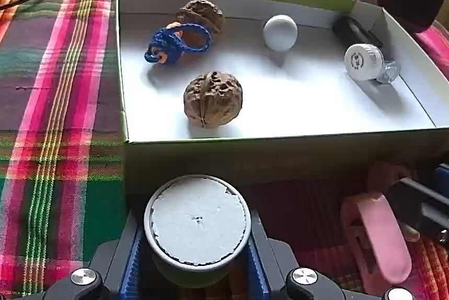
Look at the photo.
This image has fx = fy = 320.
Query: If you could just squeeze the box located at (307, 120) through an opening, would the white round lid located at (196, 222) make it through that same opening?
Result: yes
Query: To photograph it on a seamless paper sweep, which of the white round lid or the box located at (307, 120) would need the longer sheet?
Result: the box
